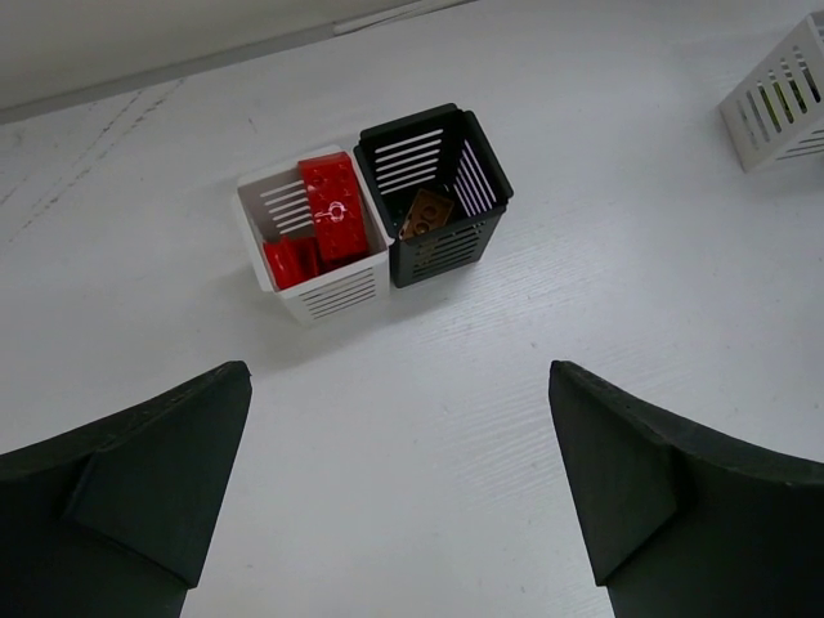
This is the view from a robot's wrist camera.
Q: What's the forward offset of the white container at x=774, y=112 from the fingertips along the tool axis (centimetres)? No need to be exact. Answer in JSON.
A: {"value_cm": 31}
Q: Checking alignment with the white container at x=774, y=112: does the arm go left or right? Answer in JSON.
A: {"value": "right"}
